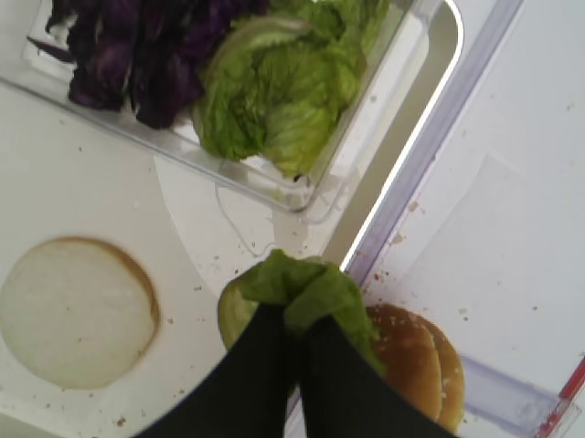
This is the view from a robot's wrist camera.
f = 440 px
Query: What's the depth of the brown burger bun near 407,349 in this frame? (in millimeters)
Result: 211
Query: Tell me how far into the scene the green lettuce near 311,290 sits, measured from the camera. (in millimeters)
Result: 104
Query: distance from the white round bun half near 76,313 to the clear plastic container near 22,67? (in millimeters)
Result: 147
